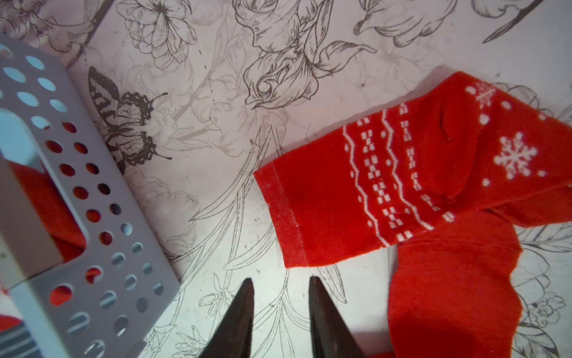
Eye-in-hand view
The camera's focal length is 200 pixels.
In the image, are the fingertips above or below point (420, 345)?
above

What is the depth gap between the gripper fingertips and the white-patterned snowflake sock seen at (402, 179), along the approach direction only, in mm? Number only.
58

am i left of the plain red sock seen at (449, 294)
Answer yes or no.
yes

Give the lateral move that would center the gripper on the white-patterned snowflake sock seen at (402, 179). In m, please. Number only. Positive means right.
0.08

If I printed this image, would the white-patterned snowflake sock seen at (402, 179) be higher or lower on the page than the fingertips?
higher

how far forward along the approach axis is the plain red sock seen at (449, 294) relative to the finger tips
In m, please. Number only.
0.03

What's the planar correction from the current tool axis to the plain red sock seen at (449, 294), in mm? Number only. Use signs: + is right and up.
(117, -44)

